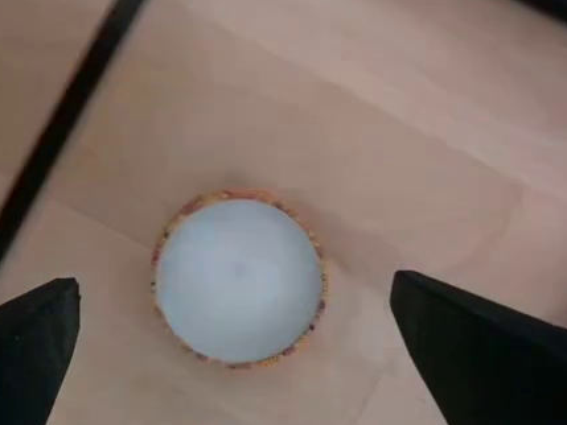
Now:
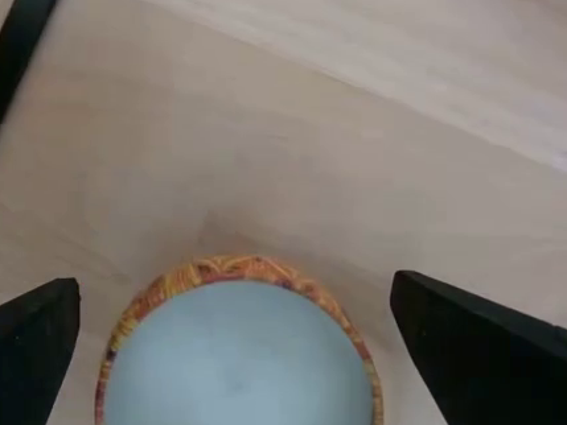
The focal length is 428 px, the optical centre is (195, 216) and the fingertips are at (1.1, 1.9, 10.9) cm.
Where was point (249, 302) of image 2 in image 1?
[253, 214]
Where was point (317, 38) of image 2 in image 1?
[318, 52]
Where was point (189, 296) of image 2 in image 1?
[218, 206]
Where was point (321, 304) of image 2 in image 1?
[297, 220]
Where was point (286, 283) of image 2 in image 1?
[277, 205]
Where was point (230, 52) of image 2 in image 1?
[257, 57]
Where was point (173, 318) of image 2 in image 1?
[207, 221]
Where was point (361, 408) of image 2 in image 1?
[313, 287]
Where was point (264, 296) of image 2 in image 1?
[263, 211]
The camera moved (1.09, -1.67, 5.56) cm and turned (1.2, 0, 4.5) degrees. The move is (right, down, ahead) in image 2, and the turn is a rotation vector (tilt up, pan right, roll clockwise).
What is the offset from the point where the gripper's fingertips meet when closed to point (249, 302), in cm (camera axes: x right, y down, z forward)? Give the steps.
In image 1: (253, 214)
Lens distortion: small
With the camera's turn undone = (253, 214) rotated by (-1.2, 0, -4.5) degrees = (253, 218)
Parallax in y = 218 − 302 = -84 px
Pixels from centre = 218 − 216 = 2 px
Depth = (focal length × move down − pixels from centre × move ahead) / parallax = (428 × (-1.67) − 2 × 5.56) / (-84) = (-714.76 − 11.12) / (-84) = -725.88 / (-84) = 8.6 cm
Right of the camera = (x − centre x) × depth / focal length = (249 − 195) × 8.6 / 428 = 1.1 cm
Down from the camera = (y − centre y) × depth / focal length = (302 − 216) × 8.6 / 428 = 1.7 cm
Offset = (right, down, depth) − fingertips = (1.1, 1.7, 8.6) − (1.1, 1.9, 10.9) = (0.0, -0.2, -2.3) cm
Would closing now pinch that exact spot? yes
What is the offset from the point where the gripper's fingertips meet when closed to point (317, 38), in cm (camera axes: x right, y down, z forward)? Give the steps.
In image 1: (318, 52)
Lens distortion: small
With the camera's turn undone = (318, 52) rotated by (-1.2, 0, -4.5) degrees = (304, 53)
Parallax in y = 53 − 38 = 15 px
Pixels from centre = 53 − 216 = -163 px
Depth = (focal length × move down − pixels from centre × move ahead) / parallax = (428 × (-1.67) − (-163) × 5.56) / 15 = (-714.76 − (-906.28)) / 15 = 191.52 / 15 = 12.8 cm
Right of the camera = (x − centre x) × depth / focal length = (317 − 195) × 12.8 / 428 = 3.6 cm
Down from the camera = (y − centre y) × depth / focal length = (38 − 216) × 12.8 / 428 = -5.3 cm
Offset = (right, down, depth) − fingertips = (3.6, -5.3, 12.8) − (1.1, 1.9, 10.9) = (2.5, -7.2, 1.9) cm
Would closing now pinch that exact spot? no
